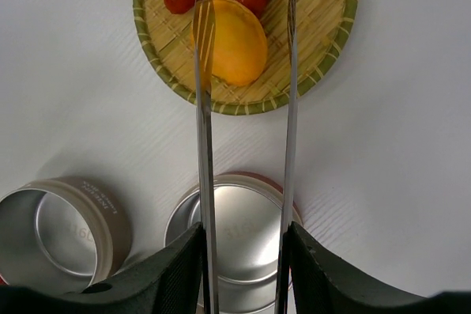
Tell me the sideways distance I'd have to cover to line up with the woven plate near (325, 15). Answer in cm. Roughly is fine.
right: 6
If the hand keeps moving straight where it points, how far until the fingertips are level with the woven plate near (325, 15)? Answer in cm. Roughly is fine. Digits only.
17
